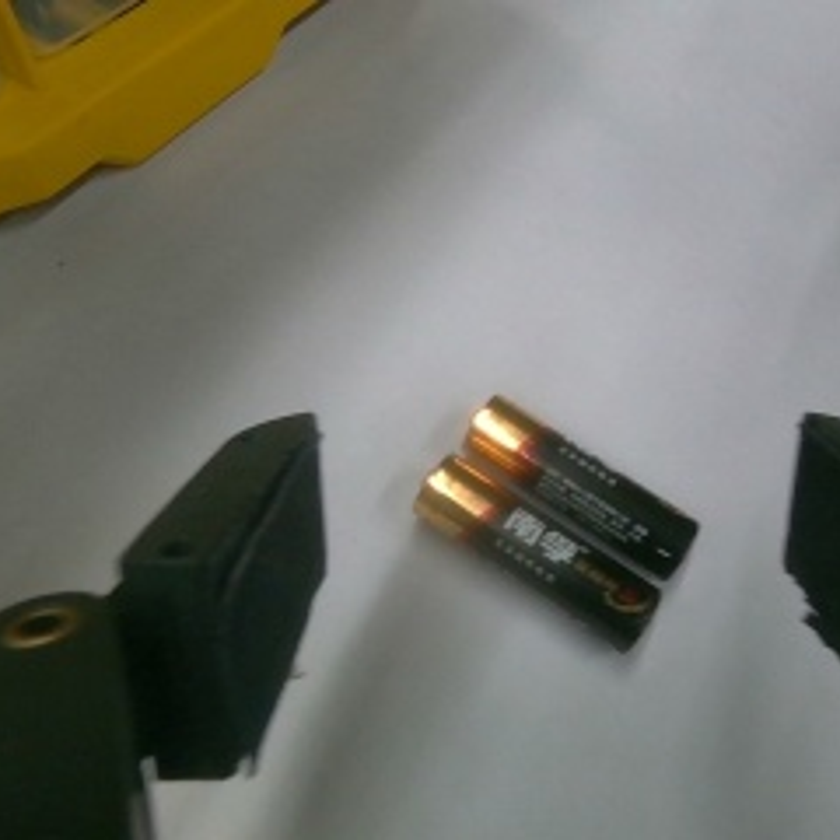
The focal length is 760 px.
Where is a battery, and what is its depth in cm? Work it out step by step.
Position in the image: (470, 505)
Edges: (431, 477), (646, 622)
Span in the image = sqrt((646 - 431)^2 + (622 - 477)^2) = 259 px
Real span ≈ 4.8 cm
Depth = focal length * real span / span in the image = 760 * 4.8 / 259 = 14.1 cm
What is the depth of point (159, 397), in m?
0.159
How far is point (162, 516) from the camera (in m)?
0.074
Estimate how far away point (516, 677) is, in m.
0.145
